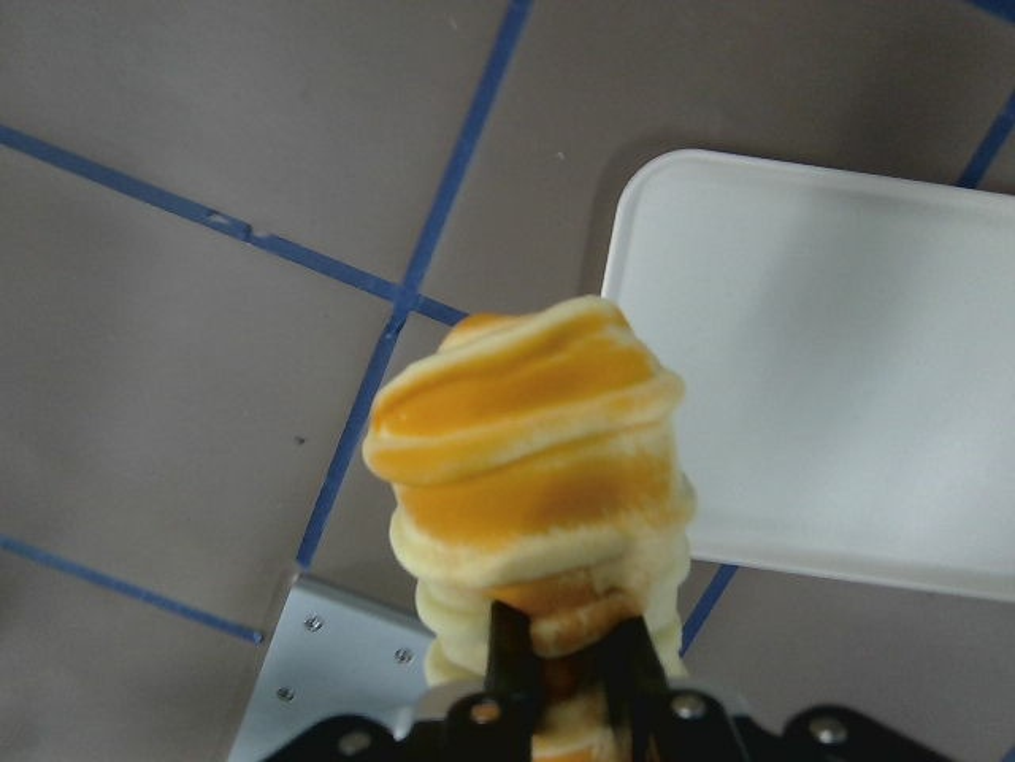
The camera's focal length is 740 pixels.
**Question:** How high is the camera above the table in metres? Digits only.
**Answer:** 0.381

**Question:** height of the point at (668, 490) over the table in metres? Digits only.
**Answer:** 0.244

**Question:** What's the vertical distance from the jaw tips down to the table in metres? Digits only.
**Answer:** 0.248

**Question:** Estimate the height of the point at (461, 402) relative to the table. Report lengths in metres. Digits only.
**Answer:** 0.241

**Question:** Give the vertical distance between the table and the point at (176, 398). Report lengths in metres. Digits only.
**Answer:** 0.000

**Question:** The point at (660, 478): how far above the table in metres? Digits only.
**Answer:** 0.243

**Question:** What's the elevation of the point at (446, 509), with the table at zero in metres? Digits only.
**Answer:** 0.248

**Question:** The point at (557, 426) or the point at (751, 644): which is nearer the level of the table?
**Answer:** point at (751, 644)

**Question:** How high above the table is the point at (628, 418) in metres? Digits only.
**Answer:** 0.243

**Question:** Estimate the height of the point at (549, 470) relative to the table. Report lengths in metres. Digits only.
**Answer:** 0.247

